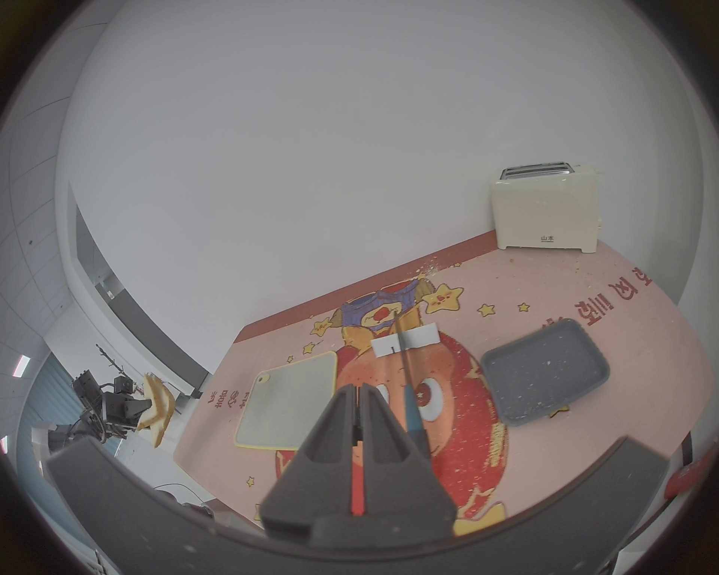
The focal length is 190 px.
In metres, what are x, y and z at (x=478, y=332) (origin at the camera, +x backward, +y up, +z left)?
(-0.281, -0.073, -0.193)

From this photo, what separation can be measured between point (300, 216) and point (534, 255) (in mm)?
578

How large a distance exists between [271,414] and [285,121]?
2.191 ft

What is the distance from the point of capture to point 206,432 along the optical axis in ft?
1.196

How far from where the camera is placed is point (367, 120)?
35.6 cm

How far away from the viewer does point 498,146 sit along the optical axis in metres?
0.340

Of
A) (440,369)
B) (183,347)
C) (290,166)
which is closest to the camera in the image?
(440,369)

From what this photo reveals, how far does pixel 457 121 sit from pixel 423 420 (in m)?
0.584

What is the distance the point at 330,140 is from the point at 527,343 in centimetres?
55.3

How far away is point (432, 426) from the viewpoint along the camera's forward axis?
0.209 metres

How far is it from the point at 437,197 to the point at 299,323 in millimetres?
526

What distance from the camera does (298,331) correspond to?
55.0cm

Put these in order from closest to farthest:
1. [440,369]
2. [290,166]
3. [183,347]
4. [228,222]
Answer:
[440,369]
[290,166]
[228,222]
[183,347]

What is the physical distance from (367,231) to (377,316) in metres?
0.230

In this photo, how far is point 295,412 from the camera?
32.2 cm

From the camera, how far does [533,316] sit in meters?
0.243

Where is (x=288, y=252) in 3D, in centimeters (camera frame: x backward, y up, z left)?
(-57.1, 11.0, 21.5)

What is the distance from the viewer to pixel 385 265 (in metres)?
0.564

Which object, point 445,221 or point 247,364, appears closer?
point 445,221

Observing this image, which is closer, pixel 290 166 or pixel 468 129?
pixel 468 129

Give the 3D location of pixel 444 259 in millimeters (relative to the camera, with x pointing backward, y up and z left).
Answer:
(-478, 73, -221)

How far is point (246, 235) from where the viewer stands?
552 mm

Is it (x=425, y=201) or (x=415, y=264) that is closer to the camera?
(x=425, y=201)
